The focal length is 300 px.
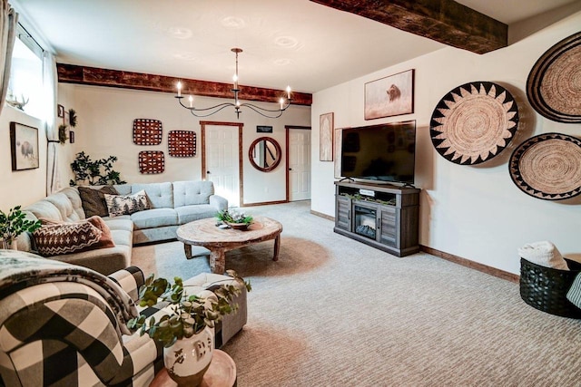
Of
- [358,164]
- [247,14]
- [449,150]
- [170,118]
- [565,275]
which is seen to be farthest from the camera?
[170,118]

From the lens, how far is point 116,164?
19.5 ft

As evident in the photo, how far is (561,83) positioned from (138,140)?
21.0ft

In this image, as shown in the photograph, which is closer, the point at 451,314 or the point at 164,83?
the point at 451,314

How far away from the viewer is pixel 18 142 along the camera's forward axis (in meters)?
2.95

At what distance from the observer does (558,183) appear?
2734mm

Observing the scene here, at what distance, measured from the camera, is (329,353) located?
2020 millimetres

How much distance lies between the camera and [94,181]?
5.73m

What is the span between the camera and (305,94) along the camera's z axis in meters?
6.59

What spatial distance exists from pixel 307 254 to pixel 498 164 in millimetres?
2437

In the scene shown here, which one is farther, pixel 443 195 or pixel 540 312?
pixel 443 195

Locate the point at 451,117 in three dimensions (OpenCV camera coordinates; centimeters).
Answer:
(192, -91, 362)

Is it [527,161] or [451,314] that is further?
[527,161]

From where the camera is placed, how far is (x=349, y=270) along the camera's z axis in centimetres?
349

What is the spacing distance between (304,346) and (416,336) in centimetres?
82

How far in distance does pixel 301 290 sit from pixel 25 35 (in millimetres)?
3852

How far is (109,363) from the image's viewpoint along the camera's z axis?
1.01 m

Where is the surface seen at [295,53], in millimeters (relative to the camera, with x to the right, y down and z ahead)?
(67, -1873, 4066)

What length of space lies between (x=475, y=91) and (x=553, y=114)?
2.61ft

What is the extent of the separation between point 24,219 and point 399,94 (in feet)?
14.7

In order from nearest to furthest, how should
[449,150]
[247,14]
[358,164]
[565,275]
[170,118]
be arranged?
[565,275]
[247,14]
[449,150]
[358,164]
[170,118]

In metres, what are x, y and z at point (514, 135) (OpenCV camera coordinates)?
(2.24, -0.58, 3.04)

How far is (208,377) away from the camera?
1204 mm
